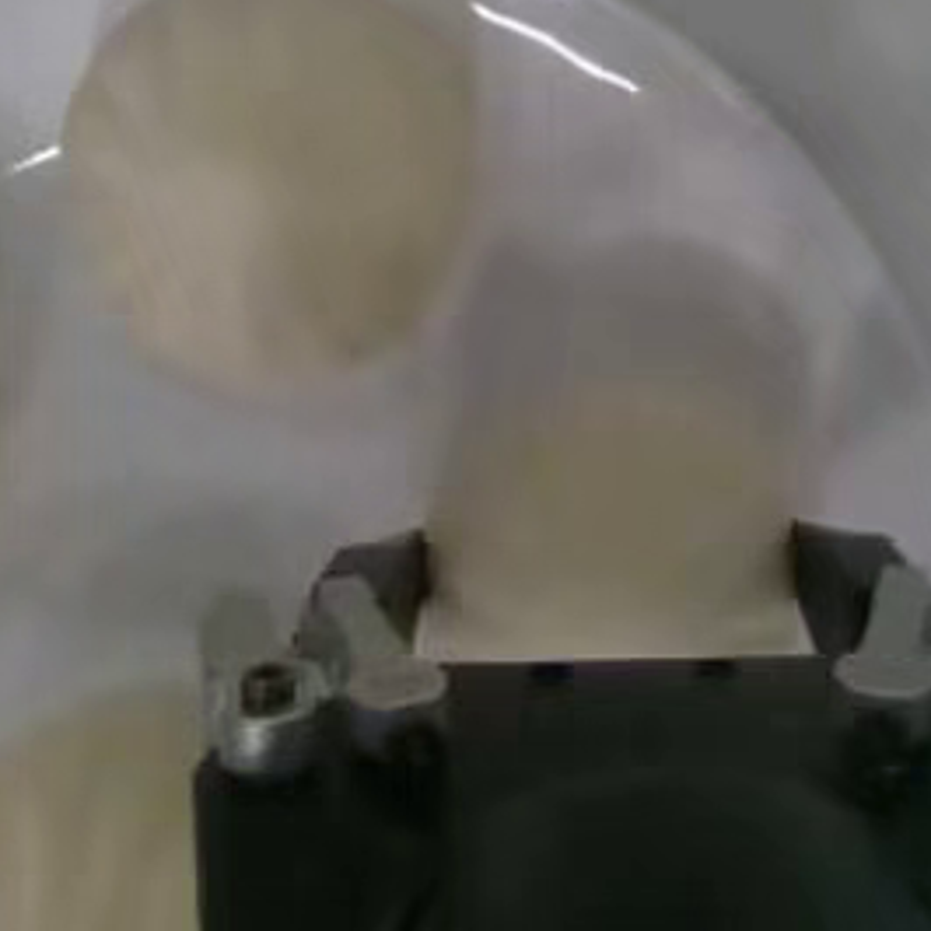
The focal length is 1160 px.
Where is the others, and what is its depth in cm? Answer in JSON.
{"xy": [274, 173], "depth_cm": 21.7}
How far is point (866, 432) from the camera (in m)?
0.24
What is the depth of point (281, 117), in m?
0.22
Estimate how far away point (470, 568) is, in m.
0.23
